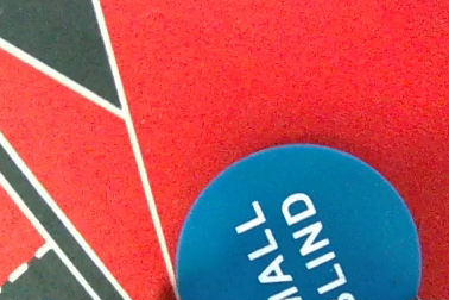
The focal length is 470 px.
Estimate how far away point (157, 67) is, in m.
0.094
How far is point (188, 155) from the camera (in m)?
0.095
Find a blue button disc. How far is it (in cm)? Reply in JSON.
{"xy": [299, 266], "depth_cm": 9.3}
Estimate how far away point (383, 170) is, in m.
0.095
